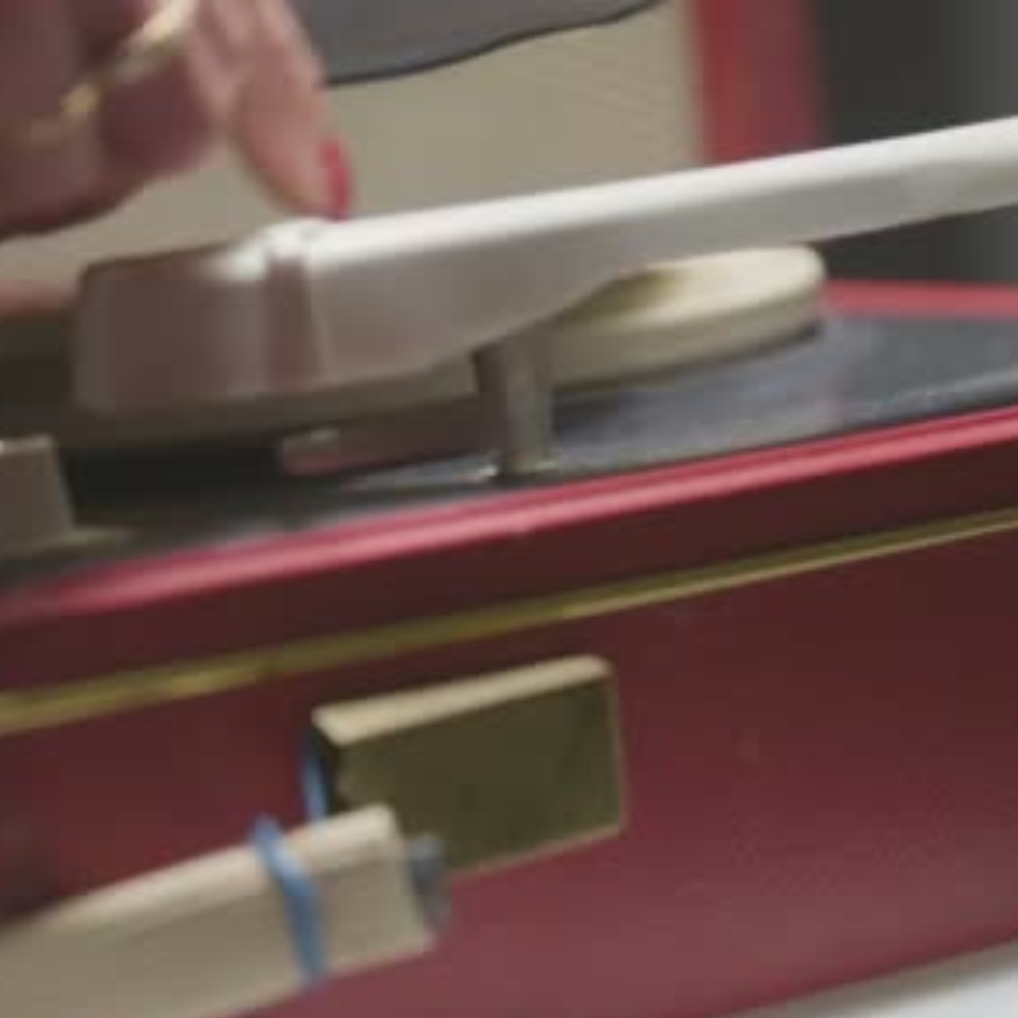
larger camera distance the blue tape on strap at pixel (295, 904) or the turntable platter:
the turntable platter
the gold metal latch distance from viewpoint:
53 cm
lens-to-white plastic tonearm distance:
57 cm
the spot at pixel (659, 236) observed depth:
57 cm
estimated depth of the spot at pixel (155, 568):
53 cm
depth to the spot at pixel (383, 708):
53 cm
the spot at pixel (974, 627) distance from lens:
58 cm
